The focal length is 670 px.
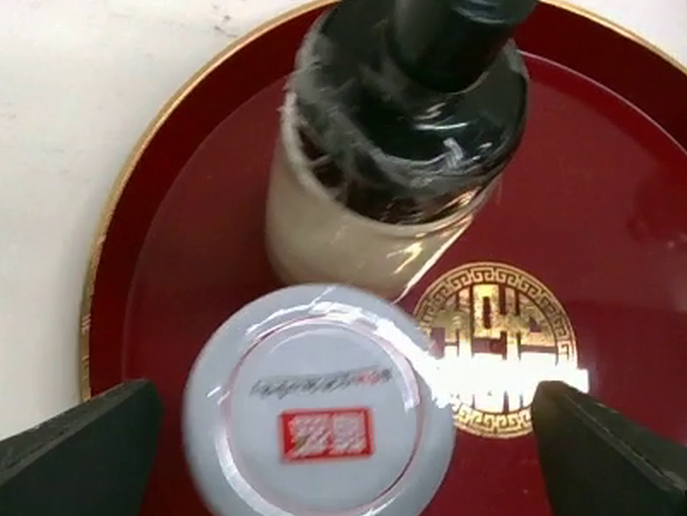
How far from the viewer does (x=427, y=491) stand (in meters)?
0.147

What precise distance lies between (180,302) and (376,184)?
0.379 feet

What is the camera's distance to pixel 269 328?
151mm

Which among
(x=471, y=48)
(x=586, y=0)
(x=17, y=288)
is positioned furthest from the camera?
(x=586, y=0)

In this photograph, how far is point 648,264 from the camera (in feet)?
0.941

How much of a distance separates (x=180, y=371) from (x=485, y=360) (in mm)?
116

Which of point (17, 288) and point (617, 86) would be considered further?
point (617, 86)

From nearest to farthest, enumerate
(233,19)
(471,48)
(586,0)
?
1. (471,48)
2. (233,19)
3. (586,0)

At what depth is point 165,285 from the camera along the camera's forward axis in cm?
24.7

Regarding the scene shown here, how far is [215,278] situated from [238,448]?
0.117 m

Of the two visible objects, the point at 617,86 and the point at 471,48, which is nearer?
the point at 471,48

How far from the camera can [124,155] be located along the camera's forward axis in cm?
26.5

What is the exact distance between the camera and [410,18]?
14.0cm

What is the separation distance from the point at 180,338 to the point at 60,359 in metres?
0.042

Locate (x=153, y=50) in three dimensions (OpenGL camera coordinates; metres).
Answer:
(-0.077, 0.084, -0.282)

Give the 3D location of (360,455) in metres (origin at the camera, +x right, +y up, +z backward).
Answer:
(0.004, -0.044, -0.145)

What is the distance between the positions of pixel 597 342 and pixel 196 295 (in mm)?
162

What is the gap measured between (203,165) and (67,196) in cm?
5.1

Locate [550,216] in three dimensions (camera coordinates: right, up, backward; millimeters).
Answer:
(89, 17, -286)

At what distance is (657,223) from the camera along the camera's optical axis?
29.4 cm

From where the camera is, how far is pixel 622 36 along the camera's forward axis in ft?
0.971

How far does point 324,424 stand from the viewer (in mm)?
146

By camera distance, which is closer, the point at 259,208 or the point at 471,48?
the point at 471,48
